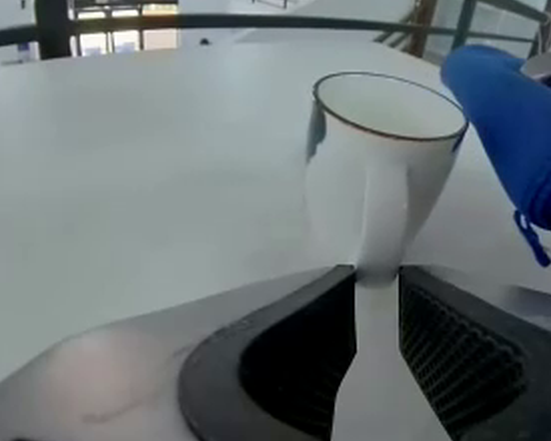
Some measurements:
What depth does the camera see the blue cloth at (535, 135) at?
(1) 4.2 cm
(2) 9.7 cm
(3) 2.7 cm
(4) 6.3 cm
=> 2
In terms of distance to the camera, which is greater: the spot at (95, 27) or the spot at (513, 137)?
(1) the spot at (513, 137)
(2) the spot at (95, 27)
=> 2
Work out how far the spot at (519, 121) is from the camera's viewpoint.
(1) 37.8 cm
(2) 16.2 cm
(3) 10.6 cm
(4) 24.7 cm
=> 3
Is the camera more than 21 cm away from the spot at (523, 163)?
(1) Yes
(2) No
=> 2
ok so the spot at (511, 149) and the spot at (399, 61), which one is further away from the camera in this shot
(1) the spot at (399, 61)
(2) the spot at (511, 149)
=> 1
